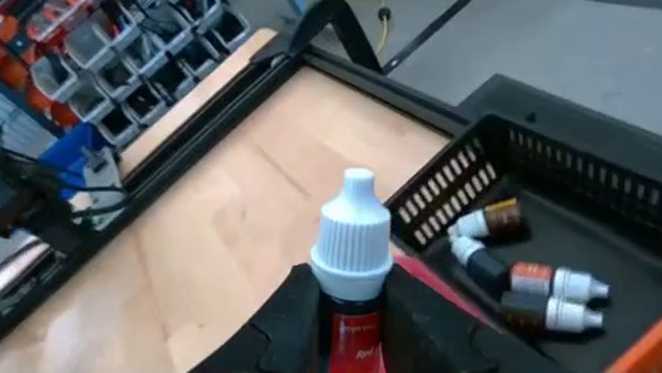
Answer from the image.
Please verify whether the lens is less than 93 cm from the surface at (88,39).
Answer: no
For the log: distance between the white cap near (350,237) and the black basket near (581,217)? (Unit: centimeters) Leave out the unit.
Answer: 25
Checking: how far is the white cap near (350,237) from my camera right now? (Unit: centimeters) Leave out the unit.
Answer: 9
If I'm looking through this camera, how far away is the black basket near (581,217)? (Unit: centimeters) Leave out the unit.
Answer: 29
